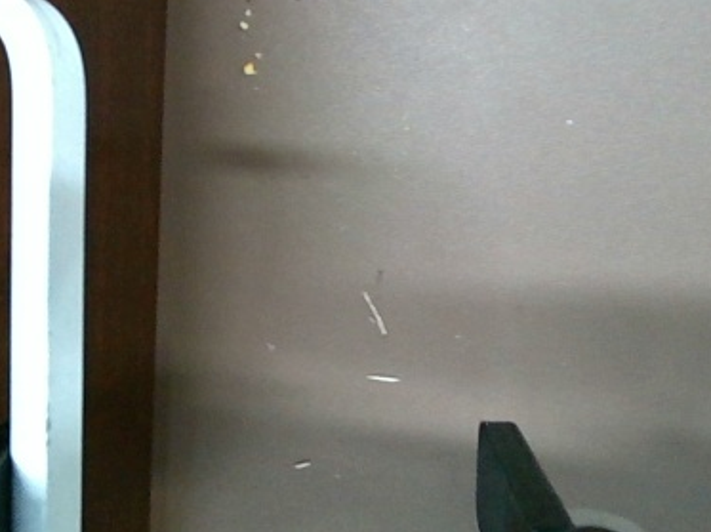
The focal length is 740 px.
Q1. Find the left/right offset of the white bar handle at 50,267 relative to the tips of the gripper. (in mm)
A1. 36 to the left

